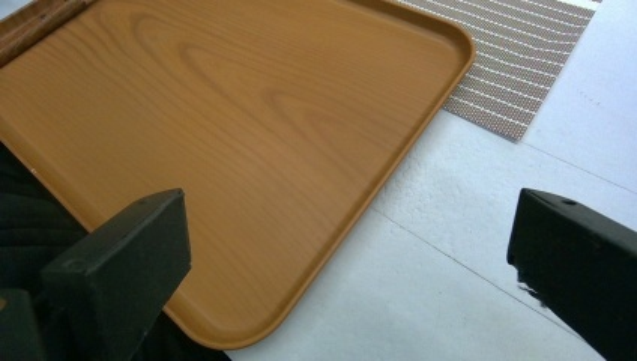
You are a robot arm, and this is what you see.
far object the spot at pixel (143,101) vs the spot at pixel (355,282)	the spot at pixel (143,101)
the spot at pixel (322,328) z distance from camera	16 centimeters
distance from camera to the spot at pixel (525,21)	25 centimeters
